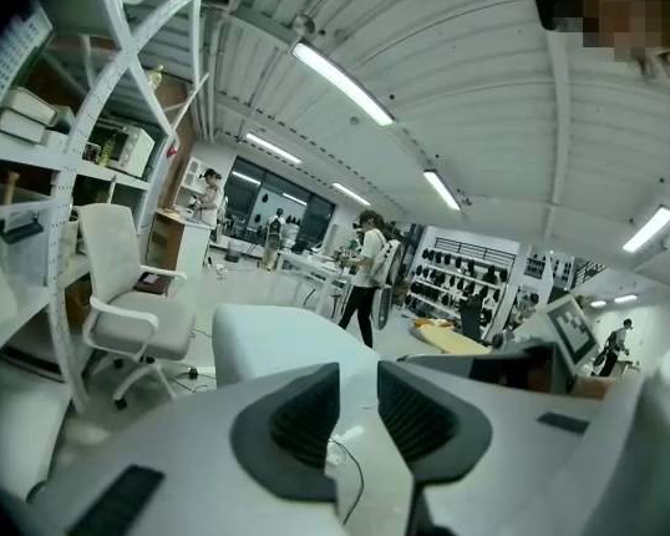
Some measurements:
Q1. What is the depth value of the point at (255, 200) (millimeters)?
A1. Looks like 4487 mm.

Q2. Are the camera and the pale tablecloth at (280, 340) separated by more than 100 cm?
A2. no

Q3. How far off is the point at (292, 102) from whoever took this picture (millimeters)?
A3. About 2330 mm from the camera.

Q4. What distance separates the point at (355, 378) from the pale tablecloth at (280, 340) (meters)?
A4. My estimate is 0.28 m.

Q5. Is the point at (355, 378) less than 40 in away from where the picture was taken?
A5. yes

